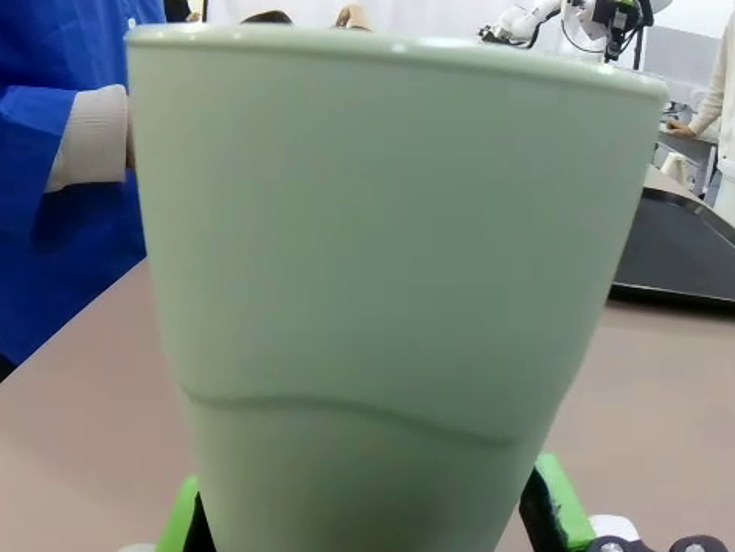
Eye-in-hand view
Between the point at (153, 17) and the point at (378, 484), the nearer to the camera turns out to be the point at (378, 484).
